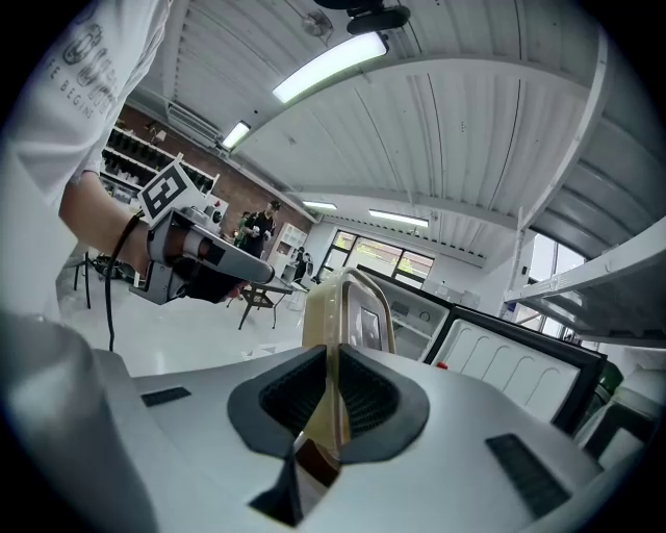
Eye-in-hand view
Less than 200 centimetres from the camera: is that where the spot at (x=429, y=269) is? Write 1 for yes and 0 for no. 0
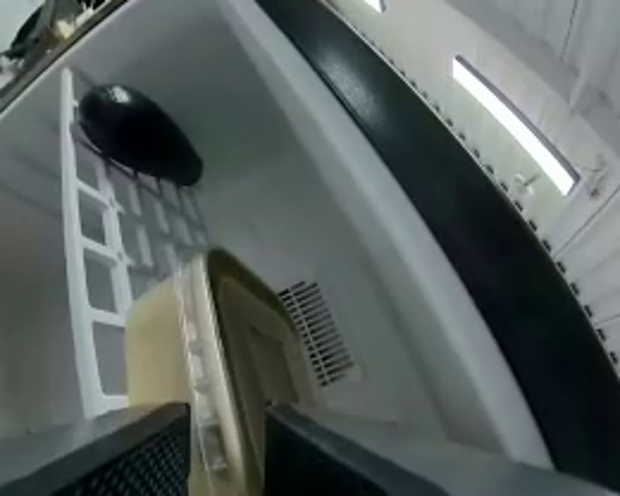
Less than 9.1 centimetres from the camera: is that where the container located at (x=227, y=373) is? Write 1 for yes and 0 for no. 0
